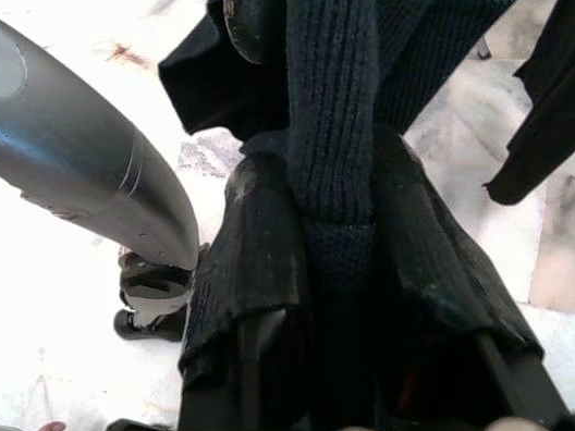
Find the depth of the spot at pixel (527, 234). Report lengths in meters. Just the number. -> 0.796
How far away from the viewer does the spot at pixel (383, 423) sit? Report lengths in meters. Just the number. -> 0.068
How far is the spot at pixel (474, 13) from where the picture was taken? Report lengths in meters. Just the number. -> 0.089
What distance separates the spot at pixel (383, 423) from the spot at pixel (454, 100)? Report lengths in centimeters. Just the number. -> 96.3
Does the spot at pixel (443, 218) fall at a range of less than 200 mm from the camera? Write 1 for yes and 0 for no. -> 1
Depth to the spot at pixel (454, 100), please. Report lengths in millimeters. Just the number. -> 928
